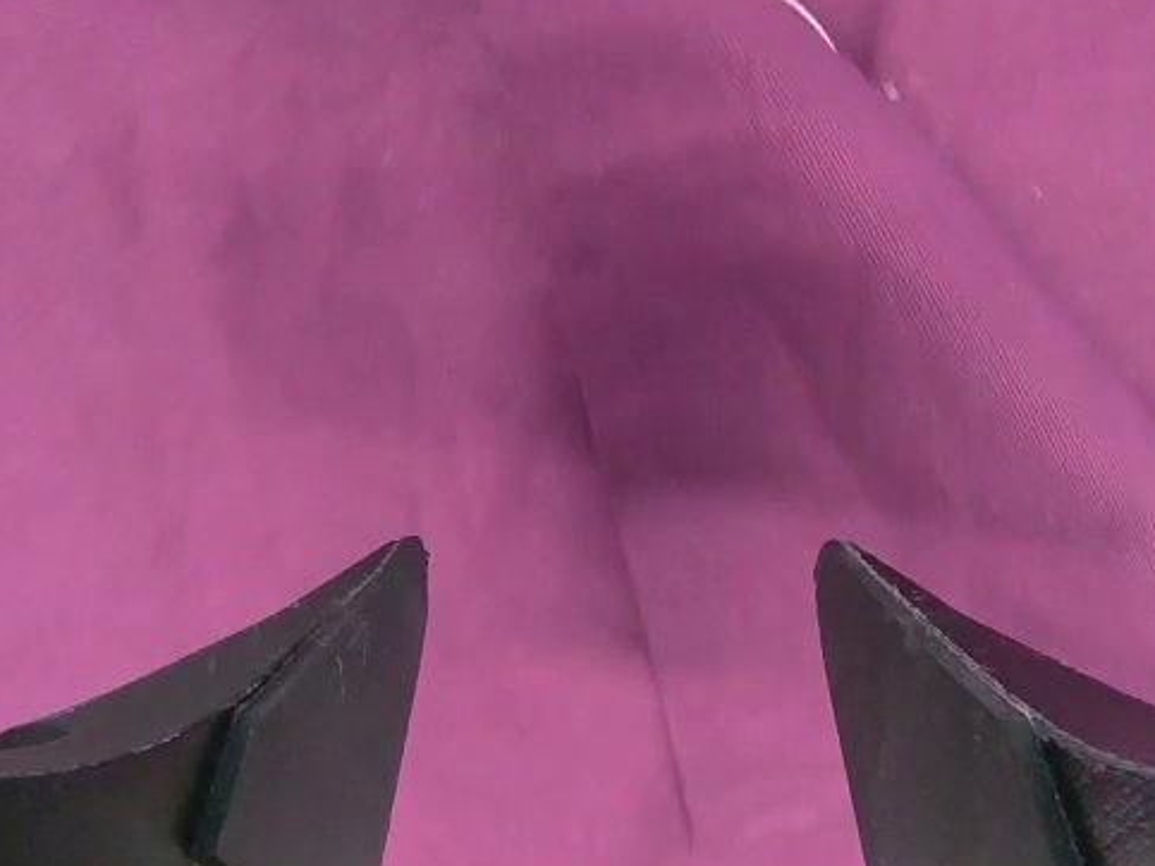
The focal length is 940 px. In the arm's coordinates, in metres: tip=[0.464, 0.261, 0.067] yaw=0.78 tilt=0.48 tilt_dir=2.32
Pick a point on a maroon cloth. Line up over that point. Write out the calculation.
Maroon cloth: at (314, 209)
Going straight down, the gripper lands at: (618, 458)
Gap right in the image ≈ -0.053 m
Gap up in the image ≈ 0.051 m
Image right, in the arm's axes = (cos(yaw), sin(yaw)) = (cos(0.78), sin(0.78)) = (0.711, 0.703)
Image up, in the arm's axes = (-sin(yaw), cos(yaw)) = (-0.703, 0.711)
Move = gap right × image right + gap up × image up = -0.053 × (0.711, 0.703) + 0.051 × (-0.703, 0.711) = (-0.074, -0.001) m
Goal = tip + move = (0.464, 0.261) + (-0.074, -0.001) = (0.390, 0.260) m
Distance to move = √((-0.074)² + (-0.001)²) = 0.074 m
Lined up before the move (within 0.02 m)? 0.074 ≥ 0.02, so no
